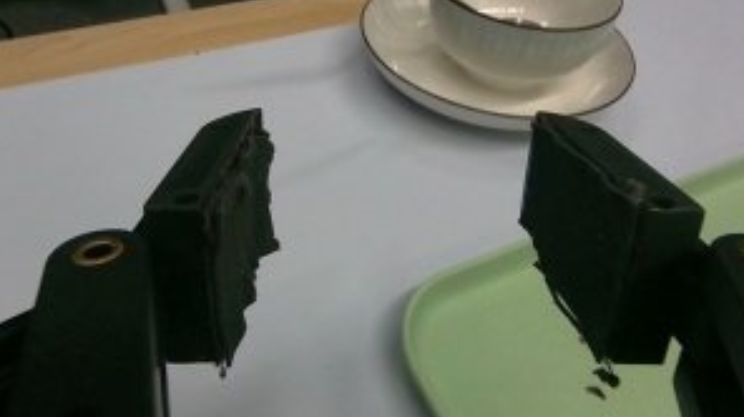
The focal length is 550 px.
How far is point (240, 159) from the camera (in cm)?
9.0
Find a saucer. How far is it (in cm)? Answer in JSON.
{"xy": [441, 76], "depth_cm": 36.9}
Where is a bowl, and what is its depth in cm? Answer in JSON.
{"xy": [526, 6], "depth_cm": 38.0}
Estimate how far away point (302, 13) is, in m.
0.474
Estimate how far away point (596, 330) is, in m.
0.082
